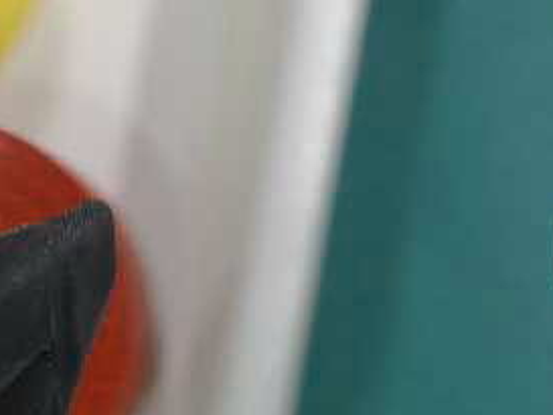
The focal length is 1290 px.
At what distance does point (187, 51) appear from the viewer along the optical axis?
9.54 inches

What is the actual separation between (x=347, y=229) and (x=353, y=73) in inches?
1.15

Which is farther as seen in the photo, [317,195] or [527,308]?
[527,308]

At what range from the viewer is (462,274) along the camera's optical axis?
23.3 cm

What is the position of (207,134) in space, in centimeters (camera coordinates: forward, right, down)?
(24.0, -1.3, -1.4)

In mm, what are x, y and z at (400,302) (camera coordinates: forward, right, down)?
(233, 22, 17)

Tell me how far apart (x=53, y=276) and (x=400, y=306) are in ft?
0.338

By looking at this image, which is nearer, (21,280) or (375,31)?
(21,280)

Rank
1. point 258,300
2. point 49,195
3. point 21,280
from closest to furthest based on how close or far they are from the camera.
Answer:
1. point 21,280
2. point 258,300
3. point 49,195

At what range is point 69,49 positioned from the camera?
24.4 cm

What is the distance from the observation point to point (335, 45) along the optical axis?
201mm

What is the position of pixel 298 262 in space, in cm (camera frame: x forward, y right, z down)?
(19.8, 0.3, 0.8)

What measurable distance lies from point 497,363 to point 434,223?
0.027 meters

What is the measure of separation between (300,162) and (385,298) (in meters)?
0.044

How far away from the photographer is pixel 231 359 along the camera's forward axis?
0.233m

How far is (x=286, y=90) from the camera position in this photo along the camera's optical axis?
0.661 feet

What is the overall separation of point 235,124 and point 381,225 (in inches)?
1.30

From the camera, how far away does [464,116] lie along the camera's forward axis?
0.237 m

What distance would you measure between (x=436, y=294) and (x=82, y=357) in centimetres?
9.3

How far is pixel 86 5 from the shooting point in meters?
0.245

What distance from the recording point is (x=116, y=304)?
0.713 feet

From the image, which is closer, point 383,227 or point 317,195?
point 317,195

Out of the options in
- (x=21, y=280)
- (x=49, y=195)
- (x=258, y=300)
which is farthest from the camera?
(x=49, y=195)
